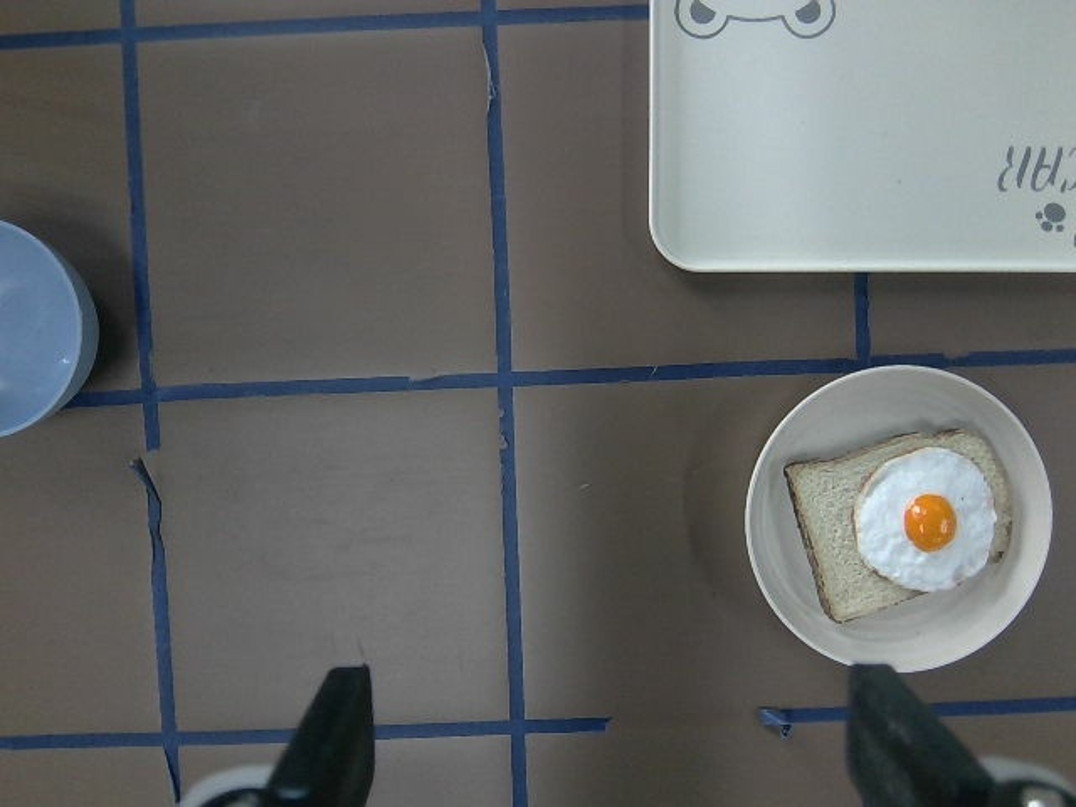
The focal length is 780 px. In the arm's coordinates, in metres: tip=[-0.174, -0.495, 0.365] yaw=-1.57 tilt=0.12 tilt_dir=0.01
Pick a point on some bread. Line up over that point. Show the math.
Bread: pixel (824, 486)
Spot straight below the gripper: (567, 495)
Offset right in the picture ≈ 0.166 m
Offset up in the picture ≈ 0.004 m
Picture right, in the arm's axes = (cos(yaw), sin(yaw)) = (cos(-1.57), sin(-1.57)) = (0.001, -1.000)
Picture up, in the arm's axes = (-sin(yaw), cos(yaw)) = (1.000, 0.001)
Move = offset right · picture right + offset up · picture up = 0.166 · (0.001, -1.000) + 0.004 · (1.000, 0.001) = (0.004, -0.166) m
New position = tip + move = (-0.174, -0.495) + (0.004, -0.166) = (-0.170, -0.661) m
Length of the move = √(0.004² + (-0.166)²) = 0.166 m
Already lined up (within 0.02 m)? 0.166 ≥ 0.02, so no
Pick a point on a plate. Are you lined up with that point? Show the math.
Plate: pixel (928, 631)
Spot straight below the gripper: (567, 495)
Offset right in the picture ≈ 0.237 m
Offset up in the picture ≈ -0.094 m
Picture right, in the arm's axes = (cos(yaw), sin(yaw)) = (cos(-1.57), sin(-1.57)) = (0.001, -1.000)
Picture up, in the arm's axes = (-sin(yaw), cos(yaw)) = (1.000, 0.001)
Move = offset right · picture right + offset up · picture up = 0.237 · (0.001, -1.000) + (-0.094) · (1.000, 0.001) = (-0.094, -0.237) m
New position = tip + move = (-0.174, -0.495) + (-0.094, -0.237) = (-0.268, -0.732) m
Length of the move = √((-0.094)² + (-0.237)²) = 0.255 m
Lined up (within 0.02 m)? 0.255 ≥ 0.02, so no
